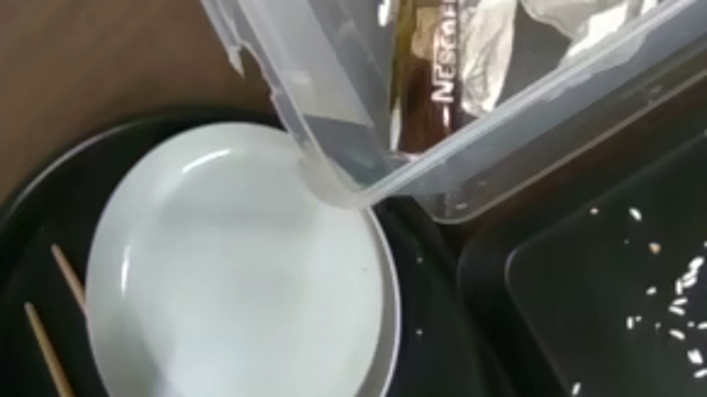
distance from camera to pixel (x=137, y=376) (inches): 17.8
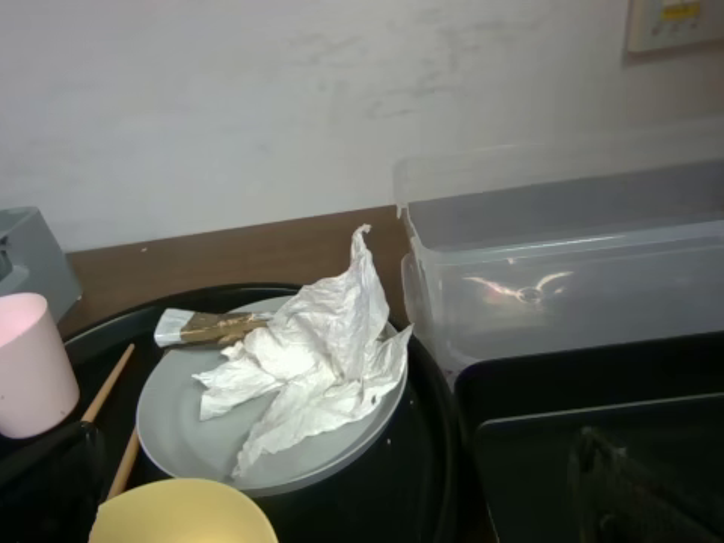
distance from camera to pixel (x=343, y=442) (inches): 11.9
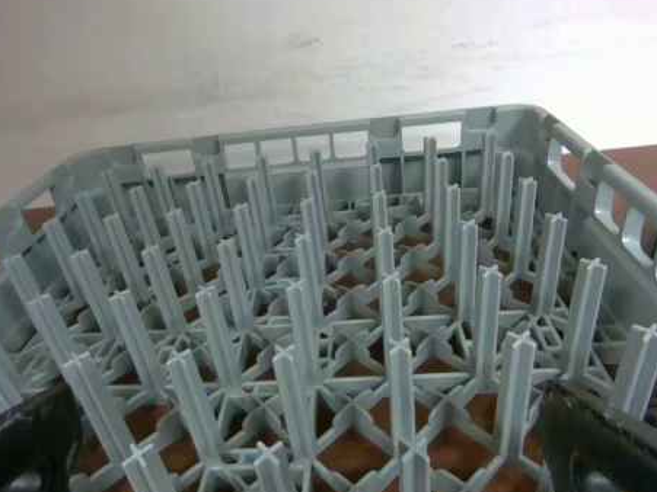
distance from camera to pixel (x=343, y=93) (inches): 22.5
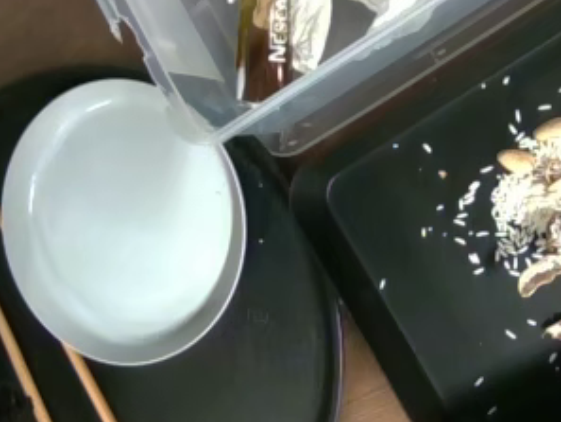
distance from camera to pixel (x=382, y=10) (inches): 13.5
